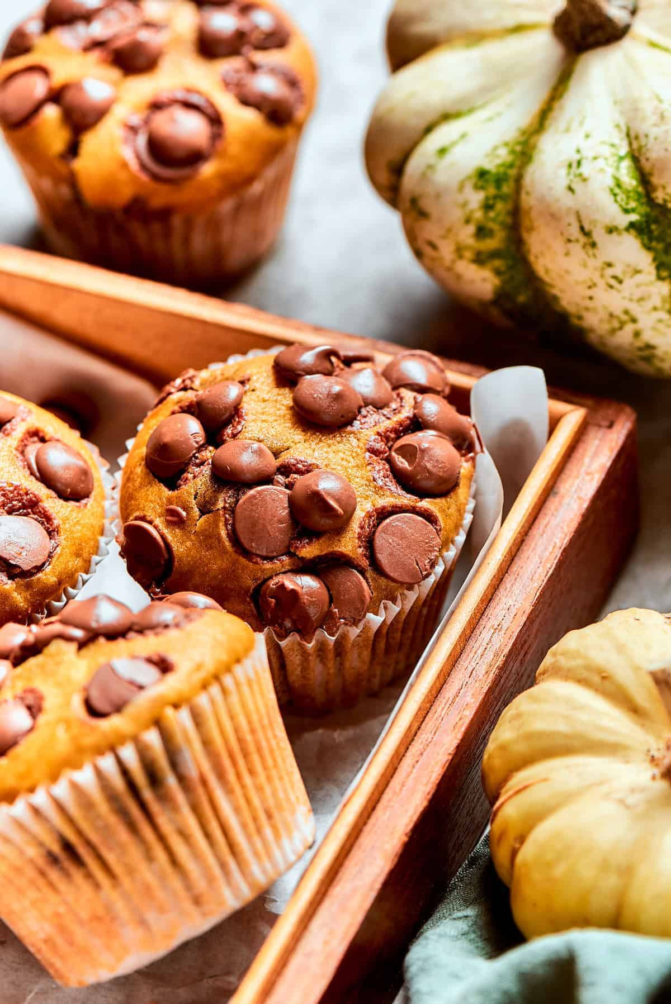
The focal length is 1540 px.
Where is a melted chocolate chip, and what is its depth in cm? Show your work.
Location: (119, 685)
Edge pixels: (86, 706), (154, 662)
Span in the image = sqrt((154 - 86)^2 + (706 - 662)^2) = 81 px
Real span: about 1.2 cm
Distance = focal length * real span / span in the image = 1540 * 1.2 / 81 = 22.8 cm
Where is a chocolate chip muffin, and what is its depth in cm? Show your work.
Location: (307, 508)
Edge pixels: (166, 388), (434, 619)
Span in the image = sqrt((434 - 166)^2 + (619 - 388)^2) = 354 px
Real span: about 6.6 cm
Distance = focal length * real span / span in the image = 1540 * 6.6 / 354 = 28.7 cm
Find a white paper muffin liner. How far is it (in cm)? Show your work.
Location: (357, 643)
Edge pixels: (272, 348), (374, 692)
Span in the image = sqrt((374 - 272)^2 + (692 - 348)^2) = 359 px
Real span: about 7.0 cm
Distance = focal length * real span / span in the image = 1540 * 7.0 / 359 = 30.0 cm
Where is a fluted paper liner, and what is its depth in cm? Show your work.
Location: (168, 228)
Edge pixels: (45, 232), (280, 224)
Span in the image = sqrt((280 - 45)^2 + (232 - 224)^2) = 235 px
Real span: about 5.8 cm
Distance = focal length * real span / span in the image = 1540 * 5.8 / 235 = 38.0 cm
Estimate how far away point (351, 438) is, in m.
0.29
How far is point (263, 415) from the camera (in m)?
0.29
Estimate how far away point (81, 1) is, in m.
0.36
